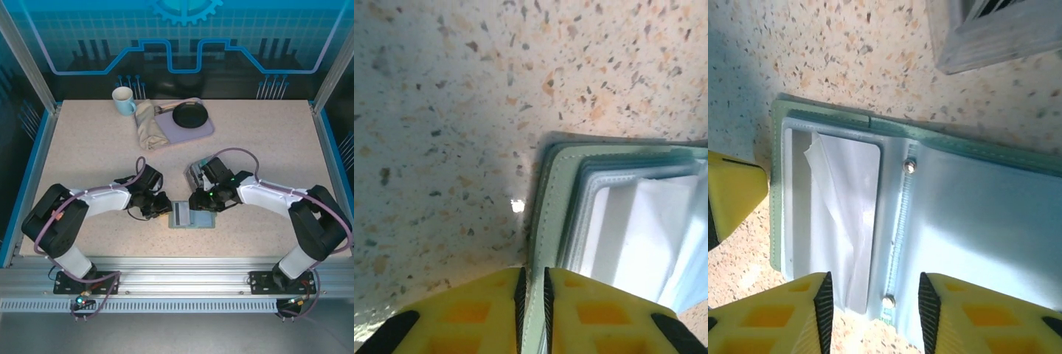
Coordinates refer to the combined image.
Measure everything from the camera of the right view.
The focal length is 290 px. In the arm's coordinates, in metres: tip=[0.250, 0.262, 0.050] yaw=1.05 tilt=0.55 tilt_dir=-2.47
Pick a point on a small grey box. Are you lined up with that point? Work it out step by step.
Small grey box: pixel (1018, 30)
Going straight down, the gripper lands at: (913, 245)
Offset right in the picture ≈ 0.030 m
Offset up in the picture ≈ 0.080 m
Picture right, in the arm's axes = (cos(yaw), sin(yaw)) = (cos(1.05), sin(1.05)) = (0.498, 0.867)
Picture up, in the arm's axes = (-sin(yaw), cos(yaw)) = (-0.867, 0.498)
Move = offset right × picture right + offset up × picture up = 0.030 × (0.498, 0.867) + 0.080 × (-0.867, 0.498) = (-0.054, 0.066) m
Target = tip + move = (0.250, 0.262) + (-0.054, 0.066) = (0.196, 0.328) m
Length of the move = √((-0.054)² + 0.066²) = 0.085 m
Lined up (within 0.02 m)? 0.085 ≥ 0.02, so no
